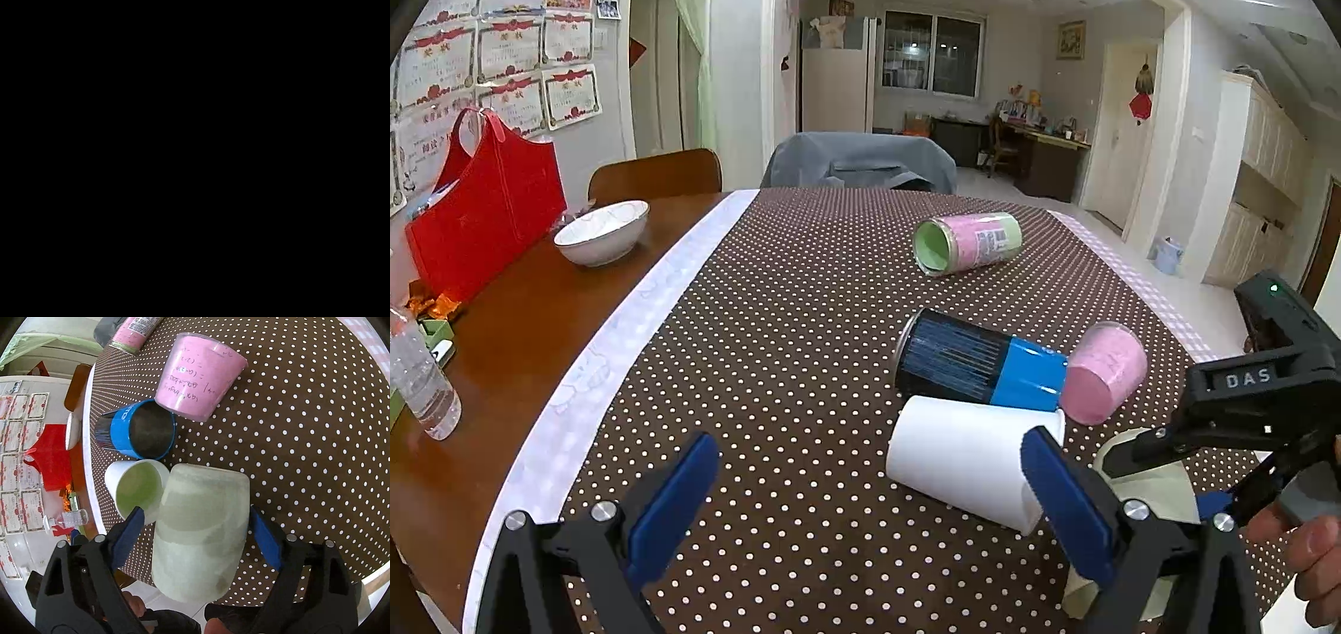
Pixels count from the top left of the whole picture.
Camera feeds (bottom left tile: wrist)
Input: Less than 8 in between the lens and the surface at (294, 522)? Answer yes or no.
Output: yes
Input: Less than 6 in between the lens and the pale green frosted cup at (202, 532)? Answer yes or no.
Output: yes
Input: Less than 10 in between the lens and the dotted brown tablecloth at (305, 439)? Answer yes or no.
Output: yes
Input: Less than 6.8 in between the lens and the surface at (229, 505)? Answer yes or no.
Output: yes
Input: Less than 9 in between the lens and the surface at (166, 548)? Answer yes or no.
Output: yes
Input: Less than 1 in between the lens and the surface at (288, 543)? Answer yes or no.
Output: no
